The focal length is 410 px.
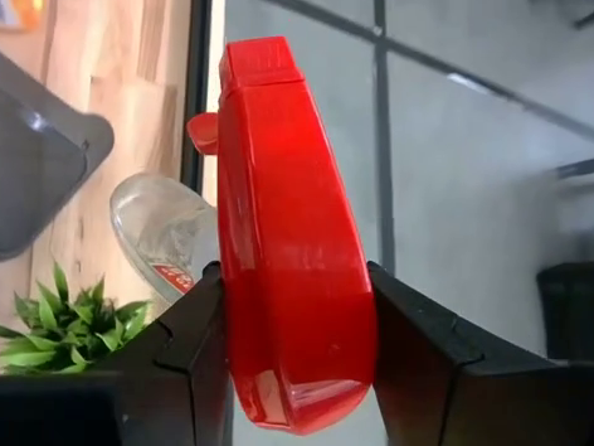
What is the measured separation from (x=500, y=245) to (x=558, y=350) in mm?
585

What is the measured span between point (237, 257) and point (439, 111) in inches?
81.40

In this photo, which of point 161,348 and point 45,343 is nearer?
point 161,348

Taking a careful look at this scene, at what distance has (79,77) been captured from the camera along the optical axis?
383 mm

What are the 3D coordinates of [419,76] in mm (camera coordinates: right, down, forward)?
(564, -679, 1940)

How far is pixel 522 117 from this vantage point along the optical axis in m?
2.33

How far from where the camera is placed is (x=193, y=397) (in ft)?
0.20

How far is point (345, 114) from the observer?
1.66 metres

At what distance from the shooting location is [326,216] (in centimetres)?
9.0

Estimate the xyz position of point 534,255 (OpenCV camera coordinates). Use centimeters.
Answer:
(121.3, 16.5, 220.1)

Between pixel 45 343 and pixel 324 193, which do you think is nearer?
pixel 324 193

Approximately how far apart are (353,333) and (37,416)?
0.07 m

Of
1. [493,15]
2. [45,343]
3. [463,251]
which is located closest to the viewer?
[45,343]

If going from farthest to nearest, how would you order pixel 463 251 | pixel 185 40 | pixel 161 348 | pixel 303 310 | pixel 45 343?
pixel 463 251
pixel 185 40
pixel 45 343
pixel 303 310
pixel 161 348

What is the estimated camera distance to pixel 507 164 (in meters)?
2.20

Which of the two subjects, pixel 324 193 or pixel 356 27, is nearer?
pixel 324 193

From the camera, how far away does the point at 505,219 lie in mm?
2118

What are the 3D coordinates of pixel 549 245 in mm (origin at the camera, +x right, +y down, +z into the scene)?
(1338, 117, 2286)

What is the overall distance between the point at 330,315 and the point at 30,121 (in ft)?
1.26

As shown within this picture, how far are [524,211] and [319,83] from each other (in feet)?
4.36

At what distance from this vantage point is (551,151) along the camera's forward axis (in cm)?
243.8

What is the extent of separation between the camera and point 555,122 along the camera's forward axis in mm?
2501

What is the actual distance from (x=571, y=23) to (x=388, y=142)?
1.99m
